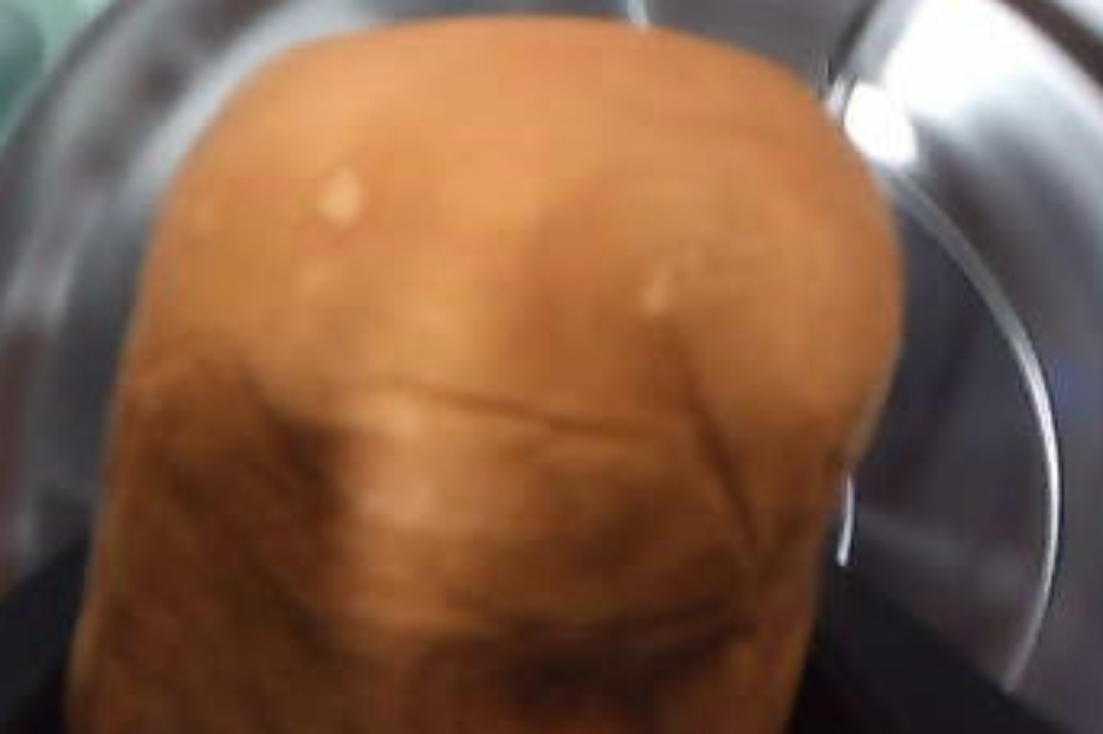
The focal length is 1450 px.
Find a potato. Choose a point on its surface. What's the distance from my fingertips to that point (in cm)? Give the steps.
Where the fingertips would meet: pixel (432, 549), depth ≈ 12.3 cm
Potato: pixel (477, 464), depth ≈ 7.4 cm
Ahead = object depth − fingertip depth = 7.4 − 12.3 = -4.9 cm
Right of the fingertips ≈ 0.2 cm
Down from the fingertips ≈ -1.6 cm
Straight-line distance = √(ahead² + right² + down²) = √((-4.9)² + 0.2² + (-1.6)²) = 5.2 cm
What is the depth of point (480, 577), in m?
0.074
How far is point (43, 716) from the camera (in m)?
0.091
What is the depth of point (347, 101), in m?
0.087
